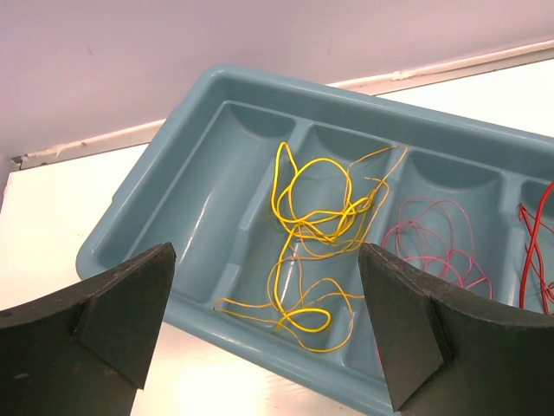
The camera is separated from point (333, 133) by 0.416 m.
The image puts point (462, 76) at a depth of 0.505 m.
In terms of distance to the camera, between point (405, 36) and point (35, 297) the larger belongs to point (405, 36).
As for point (412, 234) and point (31, 236), the farther away is point (31, 236).
Seen from the camera, point (320, 69) lies at a depth of 0.499 m.
